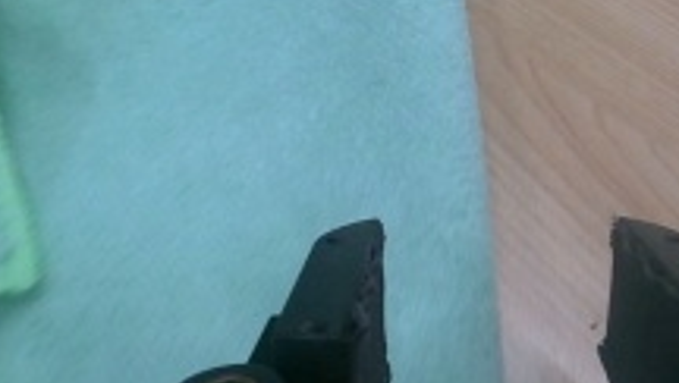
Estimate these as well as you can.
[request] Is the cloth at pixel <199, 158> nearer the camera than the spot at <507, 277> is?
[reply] No.
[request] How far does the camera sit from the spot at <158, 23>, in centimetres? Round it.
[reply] That's 20 centimetres.
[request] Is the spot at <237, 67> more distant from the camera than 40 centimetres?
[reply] No.
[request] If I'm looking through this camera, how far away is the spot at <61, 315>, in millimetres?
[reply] The depth is 153 millimetres.
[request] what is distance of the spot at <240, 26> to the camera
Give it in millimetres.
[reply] 194 millimetres or so.
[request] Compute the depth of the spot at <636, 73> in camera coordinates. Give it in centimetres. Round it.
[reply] 17 centimetres from the camera.
